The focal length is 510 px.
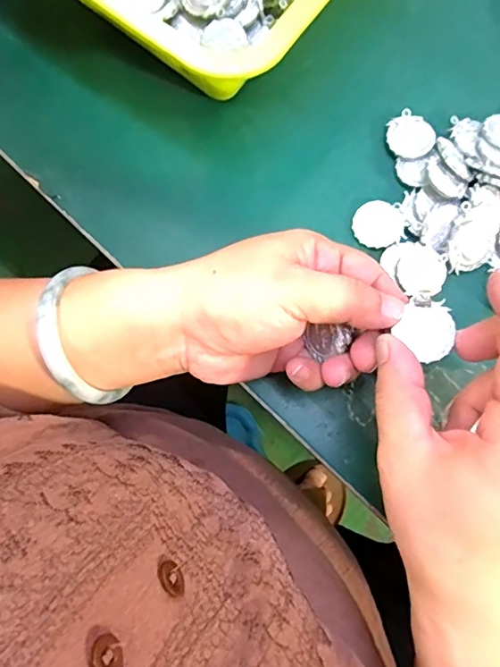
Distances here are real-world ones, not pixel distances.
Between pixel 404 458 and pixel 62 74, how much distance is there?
312 mm

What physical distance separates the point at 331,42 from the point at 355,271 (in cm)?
17.8

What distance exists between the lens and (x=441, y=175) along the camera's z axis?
0.29 m

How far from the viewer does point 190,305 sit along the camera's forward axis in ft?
0.71

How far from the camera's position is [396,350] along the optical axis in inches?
8.66

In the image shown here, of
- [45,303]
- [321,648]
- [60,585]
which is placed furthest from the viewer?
[45,303]

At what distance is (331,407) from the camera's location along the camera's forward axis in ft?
0.93

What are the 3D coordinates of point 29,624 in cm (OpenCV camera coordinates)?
(-6.2, 8.1, 14.3)

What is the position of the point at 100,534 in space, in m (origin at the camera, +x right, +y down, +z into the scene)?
(-0.051, 0.069, 0.175)

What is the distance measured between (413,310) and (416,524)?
9.2 centimetres

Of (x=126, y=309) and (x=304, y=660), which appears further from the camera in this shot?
(x=126, y=309)

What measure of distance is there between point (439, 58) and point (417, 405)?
0.776 ft

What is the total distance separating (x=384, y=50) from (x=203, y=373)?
24.0 cm

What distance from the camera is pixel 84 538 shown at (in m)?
0.17

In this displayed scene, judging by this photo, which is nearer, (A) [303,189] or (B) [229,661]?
(B) [229,661]

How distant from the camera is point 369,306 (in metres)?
0.22

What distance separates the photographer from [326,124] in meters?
0.32

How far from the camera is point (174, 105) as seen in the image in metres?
0.32

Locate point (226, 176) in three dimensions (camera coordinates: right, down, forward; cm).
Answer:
(-1.4, -9.5, 31.1)

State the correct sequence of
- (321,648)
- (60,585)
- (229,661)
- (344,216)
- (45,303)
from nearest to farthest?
(60,585), (229,661), (321,648), (45,303), (344,216)

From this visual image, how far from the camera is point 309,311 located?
0.22 m

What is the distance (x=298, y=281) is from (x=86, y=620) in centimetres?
14.2

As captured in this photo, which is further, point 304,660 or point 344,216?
point 344,216
